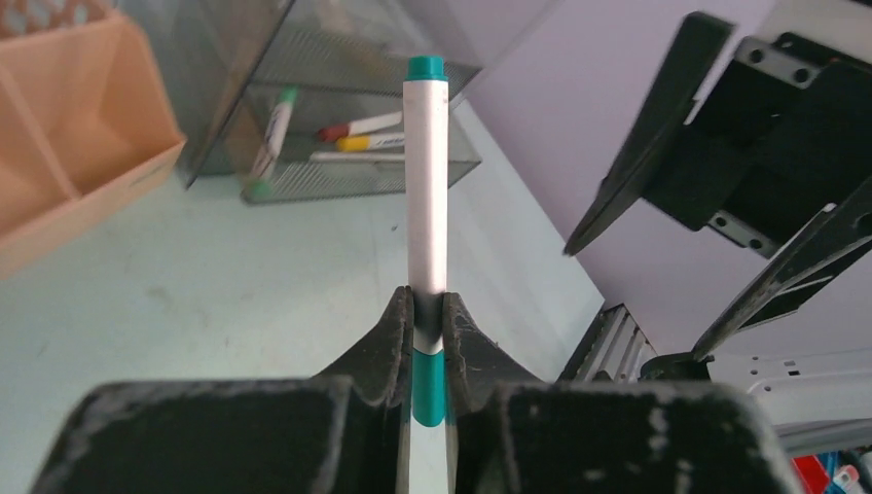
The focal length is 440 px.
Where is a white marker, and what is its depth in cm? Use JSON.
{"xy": [425, 86], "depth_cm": 12.2}
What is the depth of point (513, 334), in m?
0.521
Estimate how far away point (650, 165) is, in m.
0.222
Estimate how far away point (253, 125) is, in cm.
27.2
